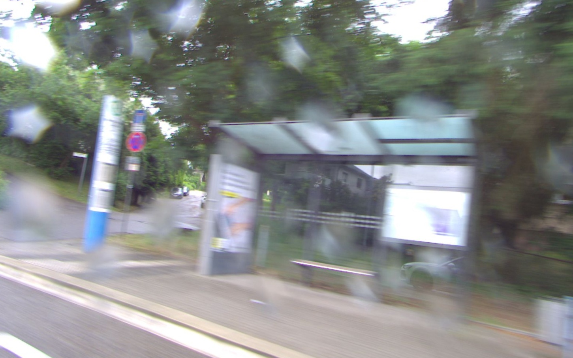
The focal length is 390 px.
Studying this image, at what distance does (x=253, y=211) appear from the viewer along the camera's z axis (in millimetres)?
8716

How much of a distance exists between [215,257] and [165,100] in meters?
4.04

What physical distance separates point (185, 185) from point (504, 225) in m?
70.5

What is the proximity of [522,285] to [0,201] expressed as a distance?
1687cm

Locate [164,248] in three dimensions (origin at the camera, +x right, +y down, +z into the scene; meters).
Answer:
(-3.30, 1.81, 10.50)

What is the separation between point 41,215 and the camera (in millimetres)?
14583

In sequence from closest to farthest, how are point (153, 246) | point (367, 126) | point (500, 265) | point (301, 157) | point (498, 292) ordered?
point (367, 126) → point (301, 157) → point (498, 292) → point (153, 246) → point (500, 265)

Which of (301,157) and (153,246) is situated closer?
(301,157)

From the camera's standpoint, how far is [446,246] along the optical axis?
663 cm

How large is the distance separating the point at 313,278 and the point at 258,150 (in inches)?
121

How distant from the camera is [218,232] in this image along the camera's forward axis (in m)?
7.67

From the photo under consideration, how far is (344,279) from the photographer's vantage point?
9180 mm

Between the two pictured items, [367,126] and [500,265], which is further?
[500,265]

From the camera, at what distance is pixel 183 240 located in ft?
40.2

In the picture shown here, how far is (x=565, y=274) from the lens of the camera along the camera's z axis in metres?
9.62

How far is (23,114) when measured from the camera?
81.1 ft

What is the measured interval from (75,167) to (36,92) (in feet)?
30.4

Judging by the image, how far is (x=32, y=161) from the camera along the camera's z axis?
27.7 m

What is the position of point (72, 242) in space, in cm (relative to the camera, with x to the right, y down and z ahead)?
(-552, 160, 1010)

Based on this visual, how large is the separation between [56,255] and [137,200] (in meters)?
30.7

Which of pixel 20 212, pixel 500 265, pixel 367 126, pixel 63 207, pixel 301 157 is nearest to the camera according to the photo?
pixel 367 126

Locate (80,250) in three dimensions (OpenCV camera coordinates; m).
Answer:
(-4.63, 1.55, 8.78)

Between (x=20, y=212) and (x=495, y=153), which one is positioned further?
(x=20, y=212)
